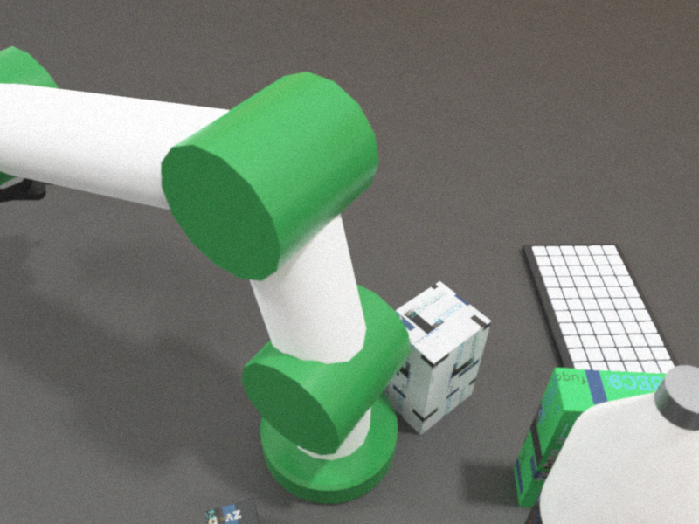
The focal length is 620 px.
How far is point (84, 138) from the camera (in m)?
0.463
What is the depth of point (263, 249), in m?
0.396
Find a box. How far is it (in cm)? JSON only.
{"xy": [437, 356], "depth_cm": 56.6}
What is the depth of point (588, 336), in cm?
72.4
